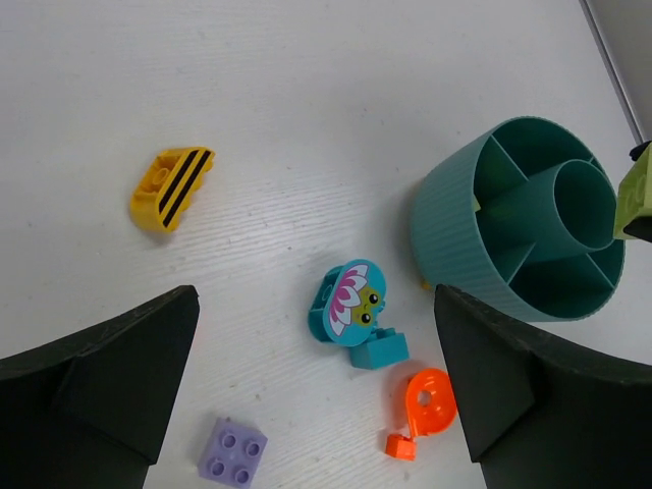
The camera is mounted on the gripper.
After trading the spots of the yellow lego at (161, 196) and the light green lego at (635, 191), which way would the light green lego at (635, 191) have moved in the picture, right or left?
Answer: Left
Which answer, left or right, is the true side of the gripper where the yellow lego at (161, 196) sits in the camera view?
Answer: Left
